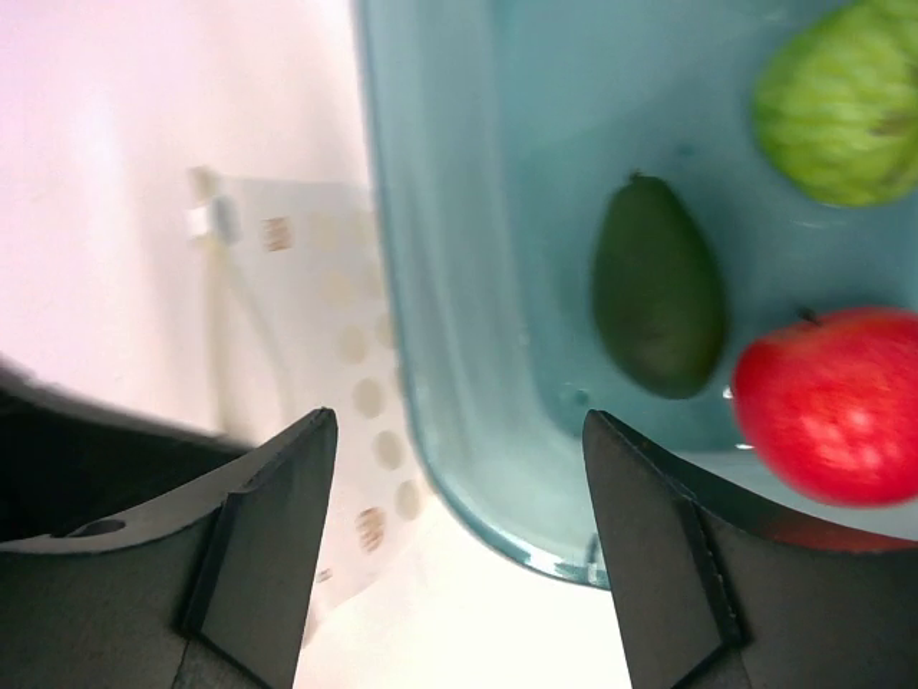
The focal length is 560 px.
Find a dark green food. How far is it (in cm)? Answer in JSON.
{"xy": [657, 286], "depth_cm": 23.4}
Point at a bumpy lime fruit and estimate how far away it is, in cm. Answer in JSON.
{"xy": [836, 96], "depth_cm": 18.8}
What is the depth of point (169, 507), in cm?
8.4
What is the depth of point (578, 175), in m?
0.30
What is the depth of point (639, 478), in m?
0.10
